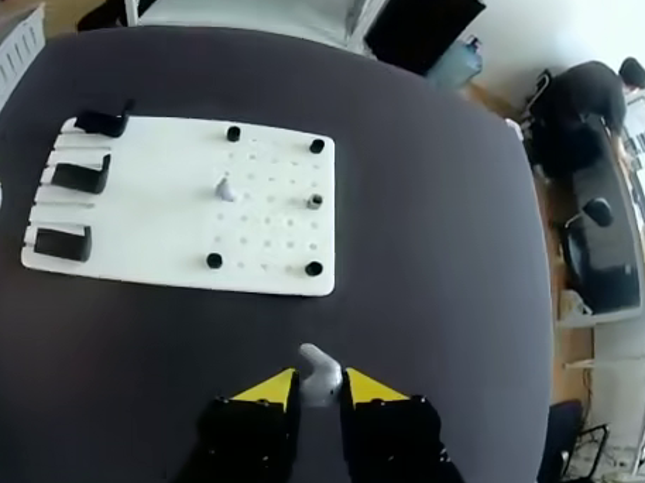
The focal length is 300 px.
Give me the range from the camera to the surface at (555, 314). I'd estimate 142.0 cm.
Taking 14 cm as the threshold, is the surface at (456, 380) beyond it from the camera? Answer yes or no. yes
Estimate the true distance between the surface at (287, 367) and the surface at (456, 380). Roughly 18.2 cm.
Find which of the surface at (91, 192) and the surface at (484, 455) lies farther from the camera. The surface at (484, 455) lies farther out.
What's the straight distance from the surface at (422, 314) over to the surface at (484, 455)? Around 21.2 cm, point to point.
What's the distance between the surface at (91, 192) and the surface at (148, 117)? I'd say 9.3 cm.
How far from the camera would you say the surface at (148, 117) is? 24.1 cm from the camera.
